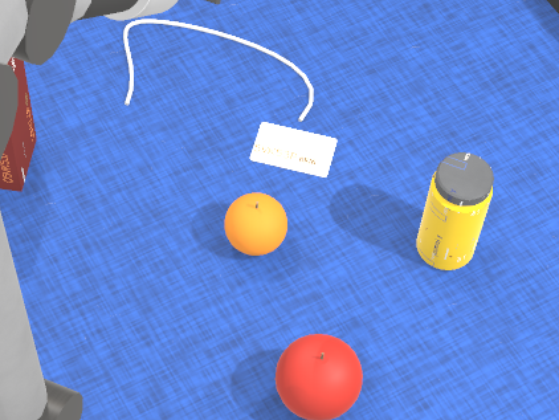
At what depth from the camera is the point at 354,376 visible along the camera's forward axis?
4.179 ft

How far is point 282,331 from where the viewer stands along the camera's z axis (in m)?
1.368

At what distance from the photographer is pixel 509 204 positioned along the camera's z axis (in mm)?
1469

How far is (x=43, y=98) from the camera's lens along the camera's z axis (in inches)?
59.73

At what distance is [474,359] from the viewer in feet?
4.467

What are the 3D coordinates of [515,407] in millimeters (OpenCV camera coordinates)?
(232, 193, 1334)

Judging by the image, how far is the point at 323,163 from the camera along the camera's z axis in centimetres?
148.6

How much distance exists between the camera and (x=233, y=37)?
157.4cm

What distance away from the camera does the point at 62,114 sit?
1506 millimetres

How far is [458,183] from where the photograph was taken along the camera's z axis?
1318 millimetres
